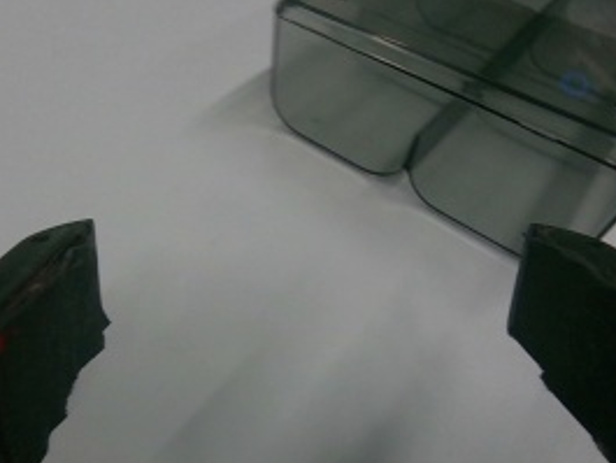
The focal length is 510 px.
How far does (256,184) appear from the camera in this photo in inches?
7.18

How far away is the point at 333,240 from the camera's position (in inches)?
6.68

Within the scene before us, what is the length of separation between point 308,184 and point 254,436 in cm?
9.2

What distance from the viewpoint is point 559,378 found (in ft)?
0.292

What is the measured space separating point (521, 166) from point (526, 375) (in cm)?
6.0

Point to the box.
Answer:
[512, 94]

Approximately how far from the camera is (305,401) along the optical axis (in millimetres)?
133

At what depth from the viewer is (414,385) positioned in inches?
5.55

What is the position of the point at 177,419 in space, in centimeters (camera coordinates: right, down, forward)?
(-3.3, 4.8, 12.5)

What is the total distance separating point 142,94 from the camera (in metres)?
0.209

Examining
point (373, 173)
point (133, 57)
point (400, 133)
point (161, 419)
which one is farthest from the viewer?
point (133, 57)

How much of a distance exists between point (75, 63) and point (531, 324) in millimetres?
211

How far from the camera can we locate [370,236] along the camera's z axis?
173mm

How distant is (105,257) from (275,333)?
59 mm

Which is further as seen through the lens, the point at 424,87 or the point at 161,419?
the point at 424,87

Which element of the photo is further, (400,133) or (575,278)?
(400,133)

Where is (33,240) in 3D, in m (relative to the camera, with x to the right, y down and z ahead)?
(-0.048, 0.002, 0.084)

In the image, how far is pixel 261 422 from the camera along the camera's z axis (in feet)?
0.420
